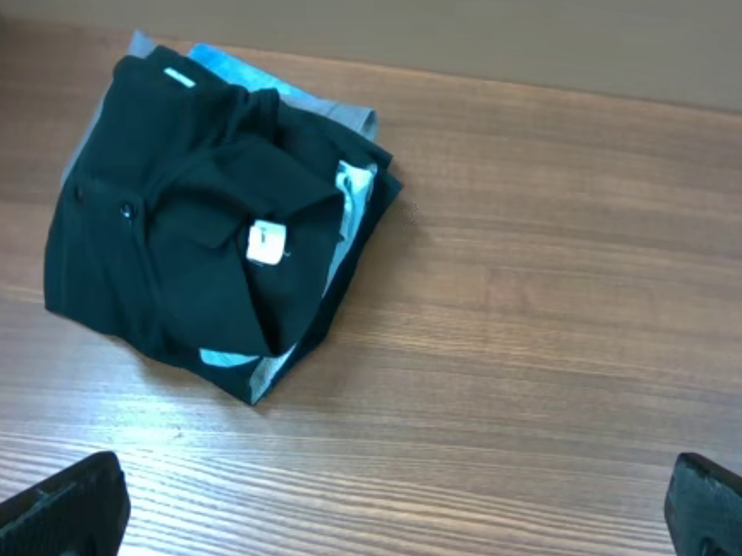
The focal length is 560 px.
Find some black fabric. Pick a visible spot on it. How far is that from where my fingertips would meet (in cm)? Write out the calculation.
Where the fingertips would meet: at (397, 481), depth: about 9.5 cm
Black fabric: at (204, 160), depth: about 39.4 cm
Ahead = object depth - fingertip depth = 39.4 - 9.5 = 29.9 cm
Right of the fingertips: about -14.0 cm
Down from the fingertips: about -12.1 cm
Straight-line distance = sqrt(ahead^2 + right^2 + down^2) = sqrt(29.9^2 + (-14.0)^2 + (-12.1)^2) = 35.2 cm
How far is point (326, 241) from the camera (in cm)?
43.8
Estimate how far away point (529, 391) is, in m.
0.510
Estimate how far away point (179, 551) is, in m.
0.426
